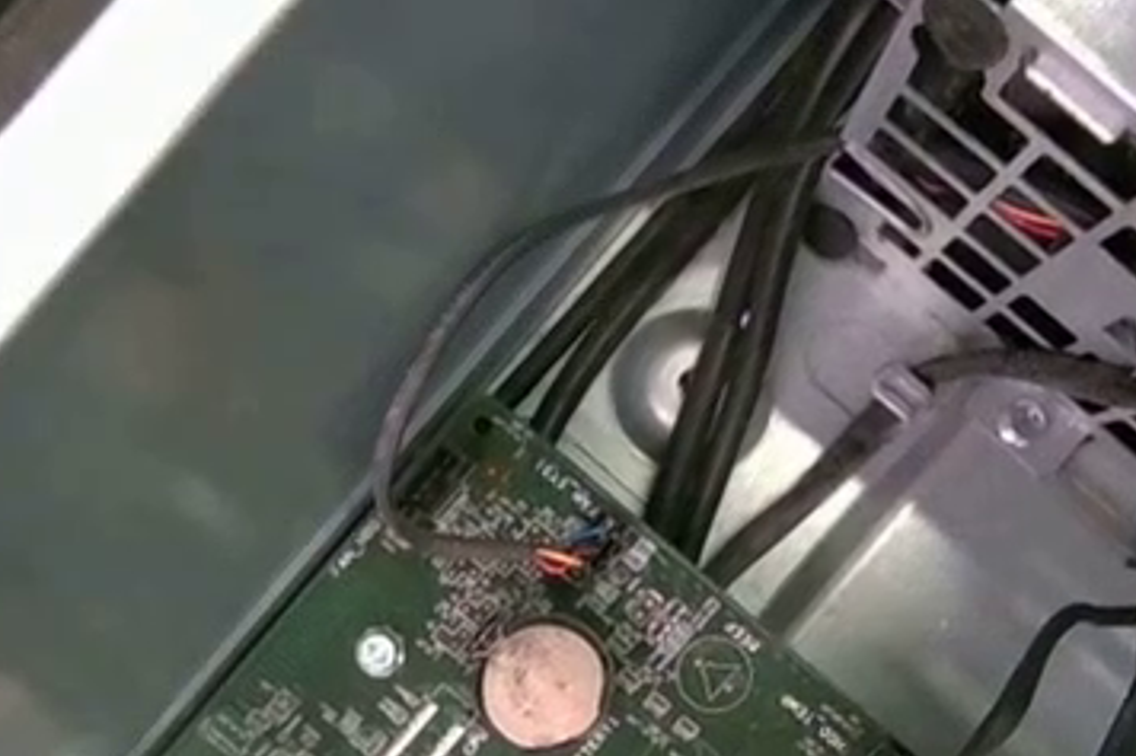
1. Determine the physical width of the coin battery.
Best guess: 1.9 centimetres.
2. What's the camera's distance to the coin battery?
Around 20.2 centimetres.
